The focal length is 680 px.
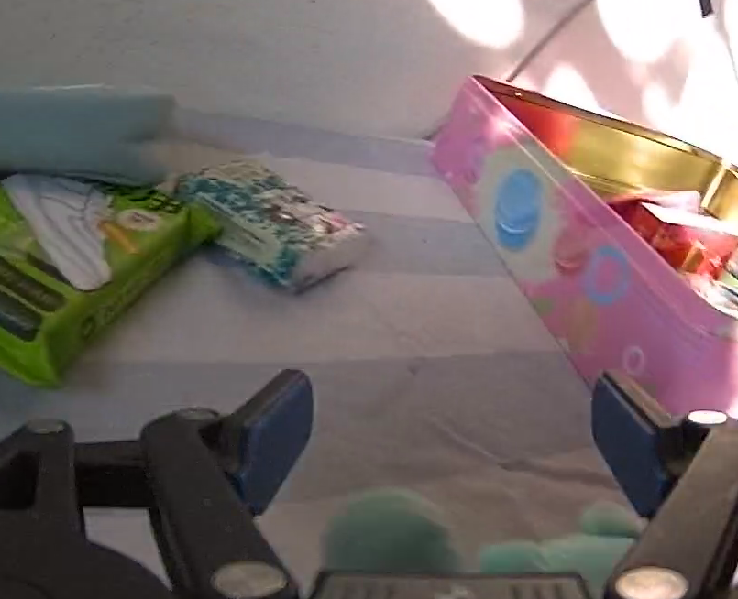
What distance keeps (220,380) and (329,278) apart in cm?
9.2

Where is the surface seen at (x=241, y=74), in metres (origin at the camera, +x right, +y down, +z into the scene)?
(-0.089, -0.150, 0.440)

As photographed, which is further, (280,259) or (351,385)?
(280,259)

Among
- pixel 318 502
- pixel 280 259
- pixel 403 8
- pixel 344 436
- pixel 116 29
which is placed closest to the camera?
pixel 318 502

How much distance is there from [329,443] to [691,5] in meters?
0.574

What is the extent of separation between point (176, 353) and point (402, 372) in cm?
9.1

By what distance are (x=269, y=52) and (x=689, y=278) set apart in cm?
31.1

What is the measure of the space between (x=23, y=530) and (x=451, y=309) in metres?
0.273

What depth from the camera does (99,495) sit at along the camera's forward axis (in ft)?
0.302

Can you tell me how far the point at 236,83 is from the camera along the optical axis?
17.42 inches

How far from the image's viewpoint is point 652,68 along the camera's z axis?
23.69 inches

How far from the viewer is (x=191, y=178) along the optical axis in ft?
0.980

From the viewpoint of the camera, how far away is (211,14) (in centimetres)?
40.1

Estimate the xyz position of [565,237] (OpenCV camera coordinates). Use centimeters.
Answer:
(10.0, -3.1, 34.0)

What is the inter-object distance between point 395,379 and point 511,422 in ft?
0.165

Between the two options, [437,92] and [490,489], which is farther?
[437,92]

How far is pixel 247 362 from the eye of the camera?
25.1 cm

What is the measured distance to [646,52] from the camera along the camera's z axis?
1.922 feet

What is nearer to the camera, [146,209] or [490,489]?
[490,489]

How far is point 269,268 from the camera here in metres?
0.286

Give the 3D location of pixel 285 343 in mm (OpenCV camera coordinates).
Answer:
(-33, 17, 267)

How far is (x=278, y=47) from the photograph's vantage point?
43.7 centimetres

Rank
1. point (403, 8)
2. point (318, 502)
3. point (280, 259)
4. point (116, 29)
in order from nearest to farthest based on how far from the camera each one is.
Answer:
1. point (318, 502)
2. point (280, 259)
3. point (116, 29)
4. point (403, 8)
